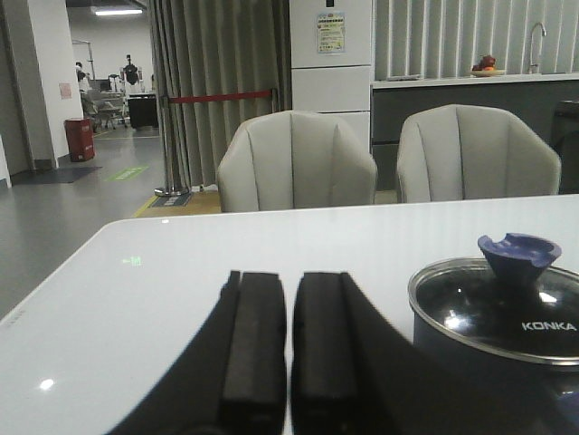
**What distance separates the surface at 472,117 from the camera?
Options: 5702 millimeters | 2816 millimeters | 687 millimeters | 1391 millimeters**
1391 millimeters

**Quick sanity check: the surface at 133,308 more than 1000 millimeters out from the camera?
Options: Yes | No**
No

**Need depth of the surface at 395,281 from the camera.
Options: 292 millimeters | 141 millimeters | 1256 millimeters | 606 millimeters**
606 millimeters

**Could you estimate how far the surface at 546,327 is from the camera?
Options: 316 millimeters | 211 millimeters | 140 millimeters**
316 millimeters

**Say how far the surface at 395,281 is from the surface at 133,308.
Options: 62 millimeters | 194 millimeters | 344 millimeters | 109 millimeters**
344 millimeters

**Judging from the image, how far is the surface at 250,358 from the surface at 546,327?
Options: 40 millimeters | 79 millimeters | 156 millimeters | 308 millimeters**
308 millimeters

**Tell me the distance from the viewpoint to the surface at 529,281.
Options: 242 millimeters | 746 millimeters | 352 millimeters | 513 millimeters**
352 millimeters

**Guess how far the surface at 484,406 is from the lens.
Options: 119 millimeters | 70 millimeters**
70 millimeters

